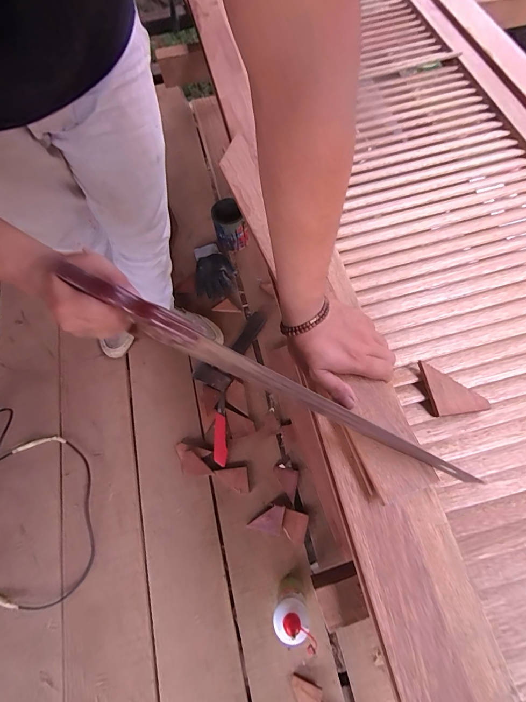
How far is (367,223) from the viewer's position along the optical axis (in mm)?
557

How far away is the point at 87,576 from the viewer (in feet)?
2.570

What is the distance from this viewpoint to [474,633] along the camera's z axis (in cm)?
33.0

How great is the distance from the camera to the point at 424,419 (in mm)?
431

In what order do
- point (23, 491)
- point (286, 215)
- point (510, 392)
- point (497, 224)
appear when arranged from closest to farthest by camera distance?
1. point (286, 215)
2. point (510, 392)
3. point (497, 224)
4. point (23, 491)

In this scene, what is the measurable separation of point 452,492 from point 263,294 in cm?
81.1

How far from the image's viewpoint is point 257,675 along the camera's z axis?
68.6cm

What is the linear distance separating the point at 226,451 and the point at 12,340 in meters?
0.779

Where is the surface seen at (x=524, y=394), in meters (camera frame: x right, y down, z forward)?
(0.332, 0.055, 0.430)

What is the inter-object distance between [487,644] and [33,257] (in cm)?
59.8

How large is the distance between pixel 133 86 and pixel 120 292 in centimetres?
33.7

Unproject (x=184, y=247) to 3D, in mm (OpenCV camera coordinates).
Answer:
(-267, -351, 1156)

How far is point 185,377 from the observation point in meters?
0.990

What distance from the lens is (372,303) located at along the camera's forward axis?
1.637ft

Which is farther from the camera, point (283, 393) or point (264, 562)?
point (283, 393)

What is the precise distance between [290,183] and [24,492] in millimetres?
1018

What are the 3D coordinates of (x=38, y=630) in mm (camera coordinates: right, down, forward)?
(-486, 607, 735)

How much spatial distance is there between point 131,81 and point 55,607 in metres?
1.027

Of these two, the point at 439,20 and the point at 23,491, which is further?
the point at 23,491

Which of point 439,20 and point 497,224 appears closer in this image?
point 497,224

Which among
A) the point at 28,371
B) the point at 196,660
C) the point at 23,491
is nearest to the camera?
the point at 196,660

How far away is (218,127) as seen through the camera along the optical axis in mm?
1381

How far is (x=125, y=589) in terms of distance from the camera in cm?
77.0
